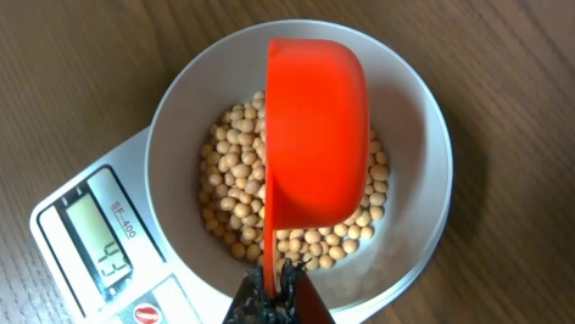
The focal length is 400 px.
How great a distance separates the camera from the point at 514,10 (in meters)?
0.264

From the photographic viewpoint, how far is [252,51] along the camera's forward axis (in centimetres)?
17.7

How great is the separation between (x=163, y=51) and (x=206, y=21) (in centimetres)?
3.6

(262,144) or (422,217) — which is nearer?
(422,217)

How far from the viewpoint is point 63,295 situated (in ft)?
0.687

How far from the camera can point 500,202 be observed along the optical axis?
0.769 ft

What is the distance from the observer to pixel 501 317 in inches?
8.64

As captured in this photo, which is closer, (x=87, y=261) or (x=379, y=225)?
(x=379, y=225)

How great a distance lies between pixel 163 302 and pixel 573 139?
253 mm

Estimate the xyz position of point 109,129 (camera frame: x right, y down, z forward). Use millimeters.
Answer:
(-115, -21, 248)

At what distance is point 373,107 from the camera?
0.186m

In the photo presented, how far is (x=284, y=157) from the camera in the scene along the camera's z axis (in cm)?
9.9

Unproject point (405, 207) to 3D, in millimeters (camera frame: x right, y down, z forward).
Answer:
(51, 20, 177)

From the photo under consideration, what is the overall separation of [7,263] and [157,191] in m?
0.147

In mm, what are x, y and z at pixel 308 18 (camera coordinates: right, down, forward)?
(14, -95, 265)

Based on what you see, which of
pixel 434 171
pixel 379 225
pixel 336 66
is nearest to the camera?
pixel 336 66

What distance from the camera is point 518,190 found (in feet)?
0.774

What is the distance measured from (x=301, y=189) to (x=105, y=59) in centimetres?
21.8

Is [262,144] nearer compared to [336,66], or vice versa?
[336,66]

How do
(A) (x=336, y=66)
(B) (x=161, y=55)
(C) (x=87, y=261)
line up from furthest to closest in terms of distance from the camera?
(B) (x=161, y=55)
(C) (x=87, y=261)
(A) (x=336, y=66)

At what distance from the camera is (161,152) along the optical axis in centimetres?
16.3

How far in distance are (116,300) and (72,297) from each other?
0.026m

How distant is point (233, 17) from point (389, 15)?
0.104 m
